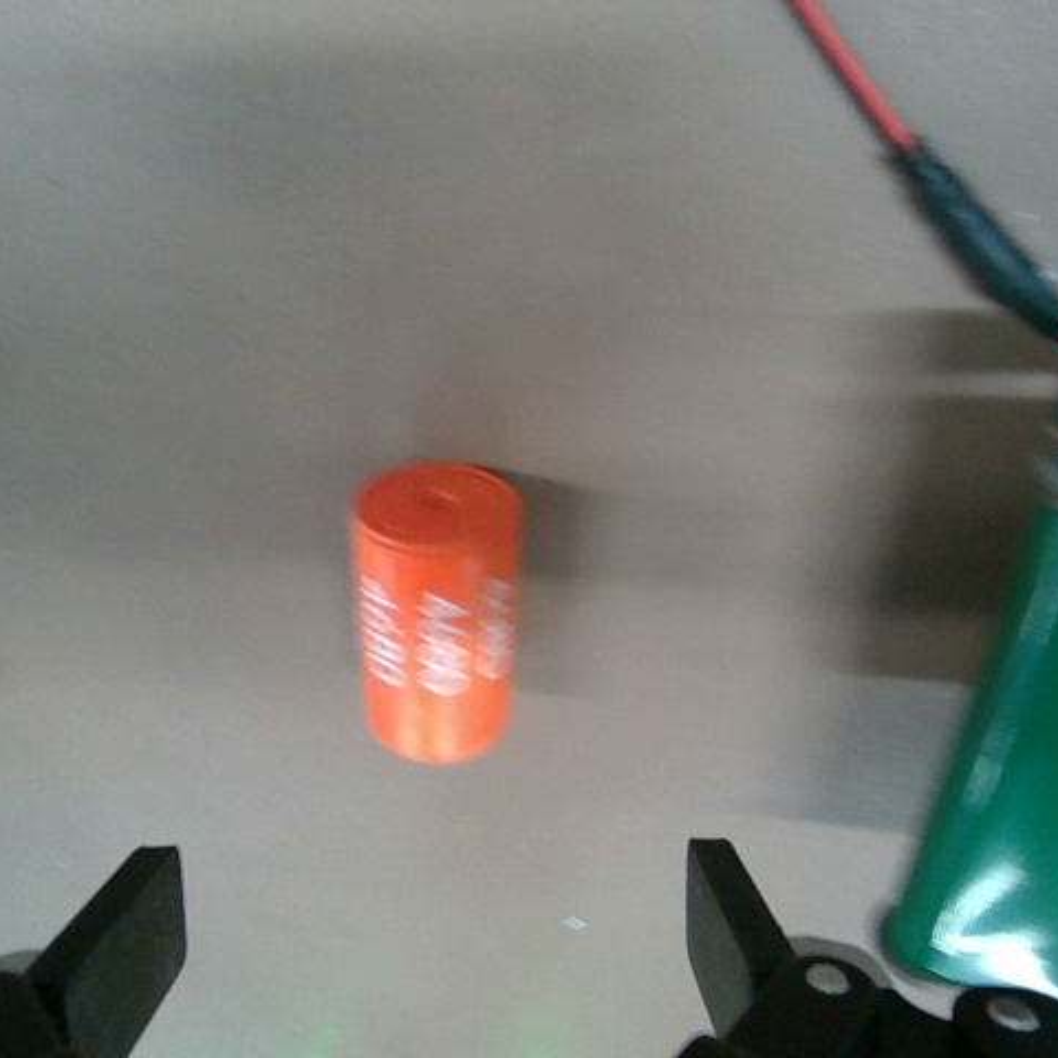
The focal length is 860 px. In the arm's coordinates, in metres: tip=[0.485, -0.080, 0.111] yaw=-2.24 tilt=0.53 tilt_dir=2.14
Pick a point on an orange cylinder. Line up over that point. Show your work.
Orange cylinder: pixel (437, 609)
Going straight down, the gripper lands at: (518, 574)
Offset right in the picture ≈ -0.019 m
Offset up in the picture ≈ 0.000 m
Picture right, in the arm's axes = (cos(yaw), sin(yaw)) = (cos(-2.24), sin(-2.24)) = (-0.620, -0.784)
Picture up, in the arm's axes = (-sin(yaw), cos(yaw)) = (0.784, -0.620)
Move = offset right · picture right + offset up · picture up = -0.019 · (-0.620, -0.784) + 0.000 · (0.784, -0.620) = (0.012, 0.015) m
New position = tip + move = (0.485, -0.080) + (0.012, 0.015) = (0.497, -0.065) m
Length of the move = √(0.012² + 0.015²) = 0.019 m
Lined up already (within 0.02 m)? 0.019 < 0.02, so yes
